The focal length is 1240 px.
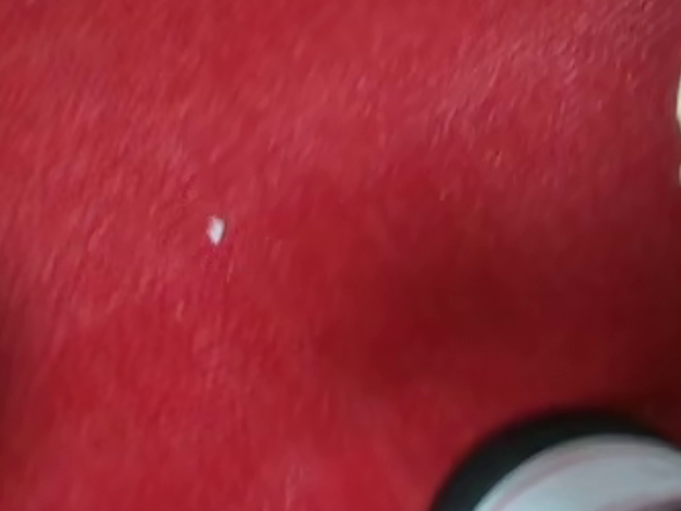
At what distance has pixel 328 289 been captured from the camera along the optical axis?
0.312 meters

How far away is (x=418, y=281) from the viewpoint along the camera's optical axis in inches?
12.39

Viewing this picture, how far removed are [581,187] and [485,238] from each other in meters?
0.028

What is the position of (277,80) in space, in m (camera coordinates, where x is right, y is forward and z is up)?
(-0.016, 0.305, 0.043)

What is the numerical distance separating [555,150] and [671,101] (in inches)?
1.28

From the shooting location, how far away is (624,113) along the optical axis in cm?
31.8

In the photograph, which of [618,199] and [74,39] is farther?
[618,199]

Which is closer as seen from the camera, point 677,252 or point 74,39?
point 74,39

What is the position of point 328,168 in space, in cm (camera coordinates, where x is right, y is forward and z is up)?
(-0.3, 30.9, 2.2)

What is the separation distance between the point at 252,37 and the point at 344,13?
2.3 centimetres

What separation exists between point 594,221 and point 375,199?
5.7 cm

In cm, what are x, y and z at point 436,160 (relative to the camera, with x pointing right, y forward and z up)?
(2.4, 31.2, 2.4)

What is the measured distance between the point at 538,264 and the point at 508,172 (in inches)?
0.99

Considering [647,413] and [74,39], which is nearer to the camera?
[74,39]

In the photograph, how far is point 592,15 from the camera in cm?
31.4

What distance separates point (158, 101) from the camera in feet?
0.989

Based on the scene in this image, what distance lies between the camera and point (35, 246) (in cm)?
30.1

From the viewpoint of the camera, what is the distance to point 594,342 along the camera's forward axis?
0.323 meters

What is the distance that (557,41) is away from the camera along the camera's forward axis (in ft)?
1.028

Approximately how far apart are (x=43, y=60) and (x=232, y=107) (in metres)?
0.046

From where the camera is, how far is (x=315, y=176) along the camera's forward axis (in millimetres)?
309
